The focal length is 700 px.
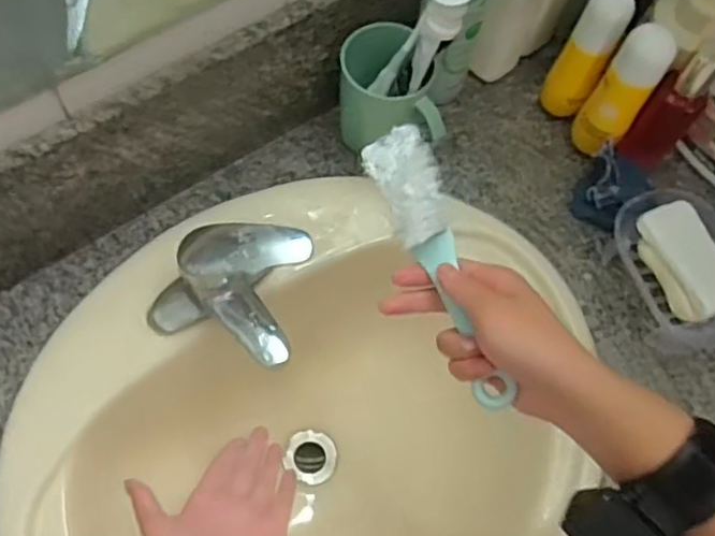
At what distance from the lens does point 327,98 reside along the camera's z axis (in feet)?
2.31

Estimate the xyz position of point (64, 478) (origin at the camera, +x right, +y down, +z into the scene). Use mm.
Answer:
(-241, 174, 554)

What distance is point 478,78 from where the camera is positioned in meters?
0.76

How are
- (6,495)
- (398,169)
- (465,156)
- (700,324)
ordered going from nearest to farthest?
(398,169)
(6,495)
(700,324)
(465,156)

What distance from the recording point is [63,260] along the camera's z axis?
643 millimetres

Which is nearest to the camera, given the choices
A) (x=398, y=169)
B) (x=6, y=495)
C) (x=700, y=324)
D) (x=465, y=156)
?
(x=398, y=169)

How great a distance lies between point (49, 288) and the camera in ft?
2.08

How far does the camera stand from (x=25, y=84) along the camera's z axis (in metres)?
0.48

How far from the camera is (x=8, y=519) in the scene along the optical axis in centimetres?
53.5

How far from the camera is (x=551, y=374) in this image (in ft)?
1.32

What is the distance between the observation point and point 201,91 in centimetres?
59.1

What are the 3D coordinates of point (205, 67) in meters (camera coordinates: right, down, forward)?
(-0.122, -0.159, 0.567)

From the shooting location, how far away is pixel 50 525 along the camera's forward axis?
0.54m

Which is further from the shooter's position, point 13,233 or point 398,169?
point 13,233

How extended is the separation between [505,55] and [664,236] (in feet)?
0.80

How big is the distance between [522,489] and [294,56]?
445mm

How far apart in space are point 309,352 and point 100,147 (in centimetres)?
31.9

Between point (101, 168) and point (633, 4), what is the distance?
475 mm

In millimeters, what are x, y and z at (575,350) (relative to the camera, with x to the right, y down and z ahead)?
(126, 49, 406)

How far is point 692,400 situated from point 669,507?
291 millimetres

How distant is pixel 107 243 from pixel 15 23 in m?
0.25

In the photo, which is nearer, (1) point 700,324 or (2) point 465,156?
(1) point 700,324

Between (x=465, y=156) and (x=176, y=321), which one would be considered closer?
(x=176, y=321)
